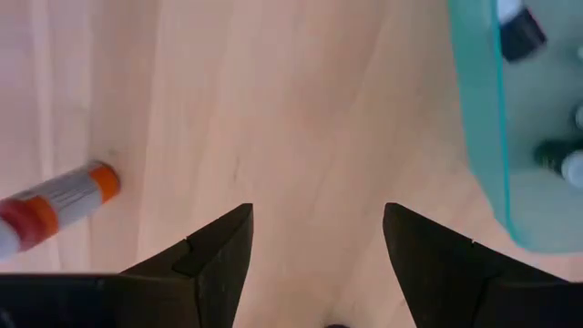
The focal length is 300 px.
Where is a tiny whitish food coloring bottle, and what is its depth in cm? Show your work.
Position in the image: (43, 209)
Edge pixels: (44, 182), (63, 227)
Span in the image = √((63 − 44)² + (227 − 182)²) = 49 px
Real span ≈ 3.2 cm
Distance from the camera = focal length × real span / span in the image = 300 × 3.2 / 49 = 19.6 cm
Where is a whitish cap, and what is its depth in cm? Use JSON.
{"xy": [9, 236], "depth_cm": 16.4}
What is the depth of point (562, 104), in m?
0.172
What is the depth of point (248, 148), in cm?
21.7
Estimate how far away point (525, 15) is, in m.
0.147
